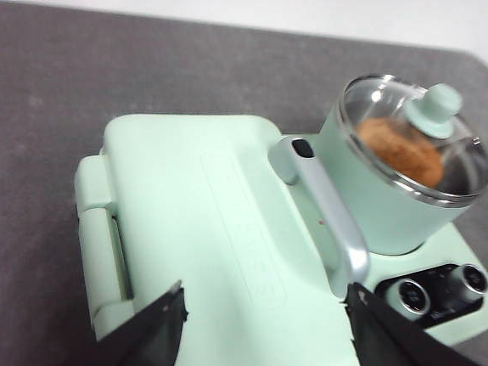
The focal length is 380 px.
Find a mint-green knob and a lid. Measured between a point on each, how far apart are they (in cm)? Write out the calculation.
Mint-green knob: pixel (432, 112), depth: about 32.8 cm
Lid: pixel (406, 127), depth: about 34.4 cm
Difference in the image plane: about 1.9 cm
Depth difference = 34.4 - 32.8 = 1.6 cm
Straight-line distance = sqrt(difference in the image plane^2 + depth difference^2) = sqrt(1.9^2 + 1.6^2) = 2.5 cm
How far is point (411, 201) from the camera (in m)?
0.314
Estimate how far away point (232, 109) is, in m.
0.521
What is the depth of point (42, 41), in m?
0.482
